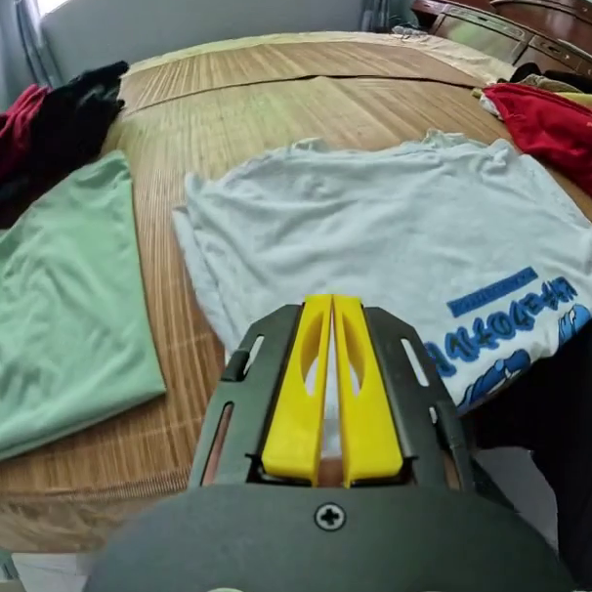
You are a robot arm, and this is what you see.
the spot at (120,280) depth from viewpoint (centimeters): 30.9
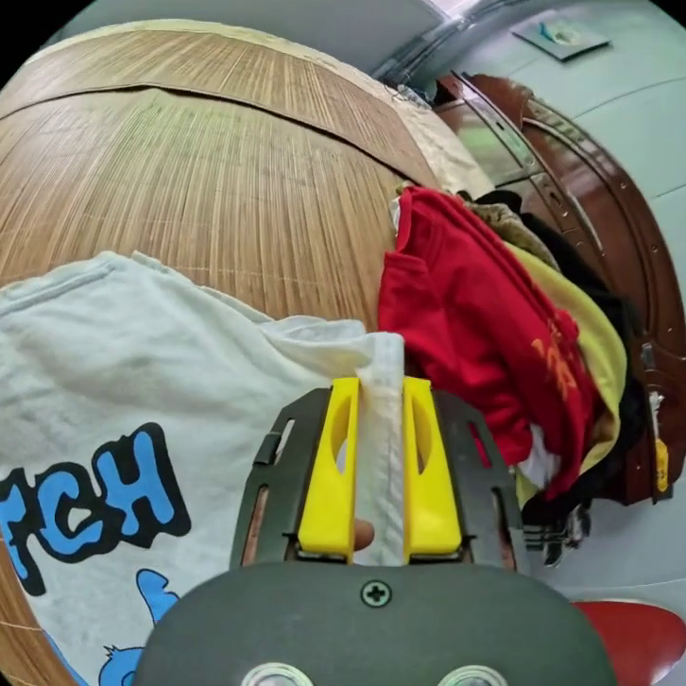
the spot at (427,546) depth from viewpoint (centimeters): 5.1
